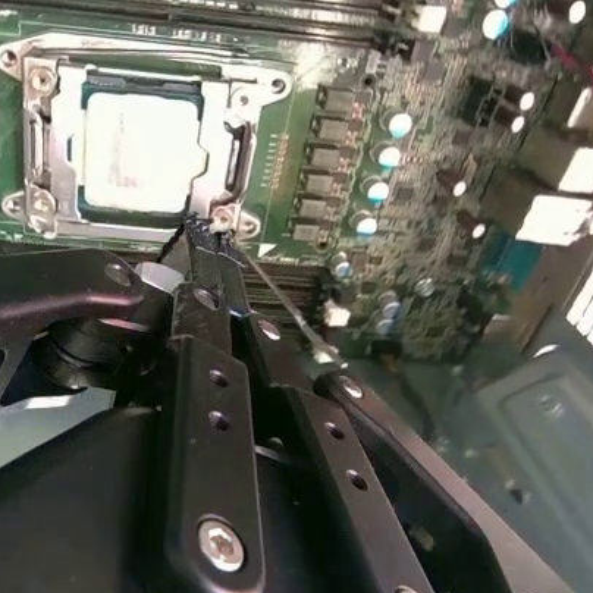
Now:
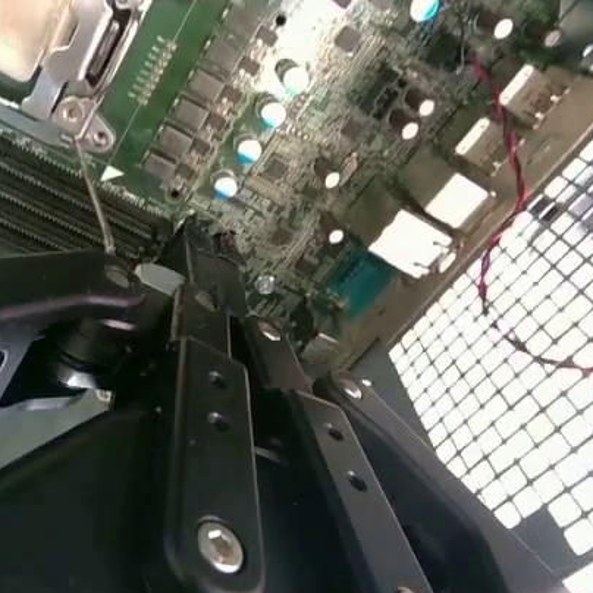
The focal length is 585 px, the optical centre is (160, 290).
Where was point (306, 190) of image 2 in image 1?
[435, 200]
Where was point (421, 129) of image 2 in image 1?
[528, 117]
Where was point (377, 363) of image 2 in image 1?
[558, 328]
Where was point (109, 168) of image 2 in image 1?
[262, 245]
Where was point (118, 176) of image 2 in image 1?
[271, 249]
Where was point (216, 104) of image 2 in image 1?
[336, 166]
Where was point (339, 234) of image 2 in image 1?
[481, 227]
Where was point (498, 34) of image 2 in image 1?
[573, 19]
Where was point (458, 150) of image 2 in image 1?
[570, 124]
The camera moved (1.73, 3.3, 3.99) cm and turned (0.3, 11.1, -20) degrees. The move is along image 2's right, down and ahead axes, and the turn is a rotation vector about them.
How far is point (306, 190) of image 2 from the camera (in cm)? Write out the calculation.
Same point in image 1: (435, 200)
Lens distortion: small
With the camera's turn undone = (435, 200) rotated by (-0.3, -11.1, 20) degrees = (321, 283)
Disparity in y = 283 - 190 = 93 px
Pixels from centre = 283 - 290 = -7 px
Depth = (focal length * move down - pixels from centre * move ahead) / disparity = (585 * 3.3 - (-7) * 3.99) / 93 = (1930.5 - (-27.93)) / 93 = 1958.43 / 93 = 21.1 cm
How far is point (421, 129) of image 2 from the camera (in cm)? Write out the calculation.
Same point in image 1: (528, 117)
Lens distortion: too large to triangulate
Estimated depth: about 19.2 cm
